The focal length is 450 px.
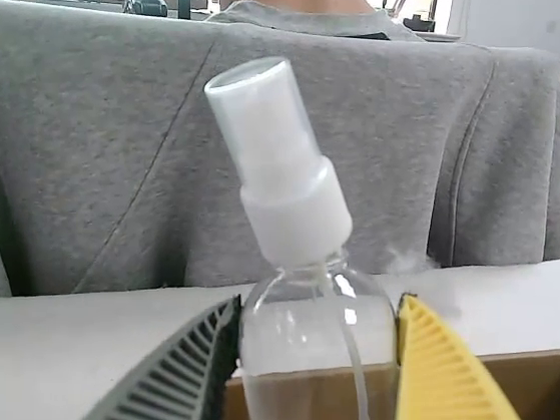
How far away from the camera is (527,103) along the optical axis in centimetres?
35.9

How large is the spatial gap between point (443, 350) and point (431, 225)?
31.6 centimetres

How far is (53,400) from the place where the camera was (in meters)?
0.240

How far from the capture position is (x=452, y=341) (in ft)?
0.329

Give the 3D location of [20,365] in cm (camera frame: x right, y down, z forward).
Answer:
(-15.0, 9.0, 26.5)

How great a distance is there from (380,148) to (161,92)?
16.0 cm

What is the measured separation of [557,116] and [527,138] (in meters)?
0.037

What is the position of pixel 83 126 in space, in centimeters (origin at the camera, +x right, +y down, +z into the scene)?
(-12.8, -5.4, 30.2)

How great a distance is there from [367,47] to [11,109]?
0.235m

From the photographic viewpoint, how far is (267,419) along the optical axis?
0.379 ft

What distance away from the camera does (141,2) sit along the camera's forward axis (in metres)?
0.963

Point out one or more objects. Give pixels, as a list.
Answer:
- clear bottle [315,345]

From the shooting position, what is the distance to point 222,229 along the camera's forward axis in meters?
0.338

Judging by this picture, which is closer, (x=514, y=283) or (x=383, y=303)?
(x=383, y=303)

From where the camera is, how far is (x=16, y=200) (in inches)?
12.93

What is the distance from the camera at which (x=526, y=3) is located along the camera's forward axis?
2.546m

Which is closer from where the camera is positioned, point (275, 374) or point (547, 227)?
point (275, 374)
